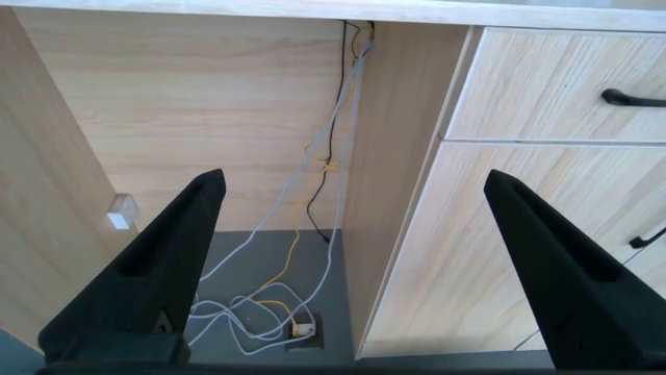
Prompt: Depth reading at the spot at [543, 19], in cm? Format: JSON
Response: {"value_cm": 31.2}

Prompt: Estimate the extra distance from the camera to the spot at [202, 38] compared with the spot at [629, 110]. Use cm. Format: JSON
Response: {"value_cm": 39.7}

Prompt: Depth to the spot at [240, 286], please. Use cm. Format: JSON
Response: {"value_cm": 116.3}

